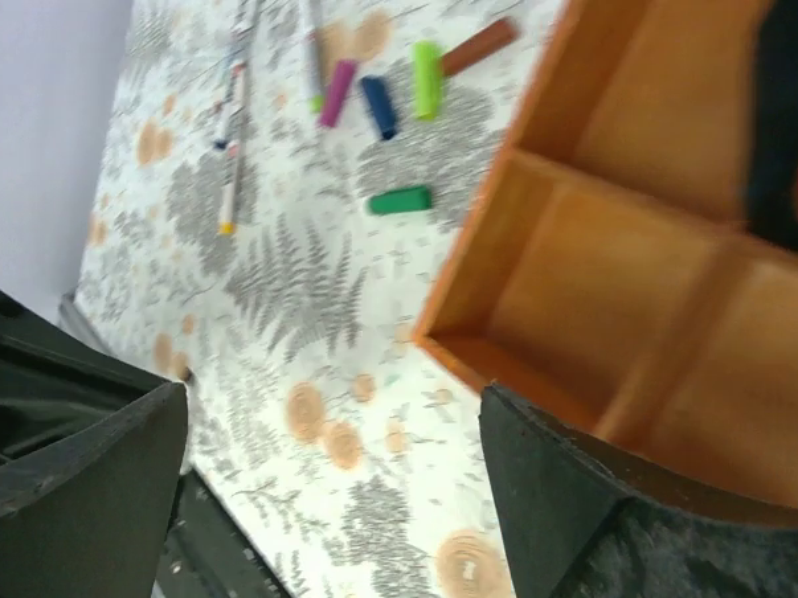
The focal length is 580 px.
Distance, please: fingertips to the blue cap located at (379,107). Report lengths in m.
Around 0.232 m.
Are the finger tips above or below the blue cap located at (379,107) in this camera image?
Below.
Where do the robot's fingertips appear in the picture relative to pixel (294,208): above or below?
Below.
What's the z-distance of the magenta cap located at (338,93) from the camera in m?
Around 0.360 m.
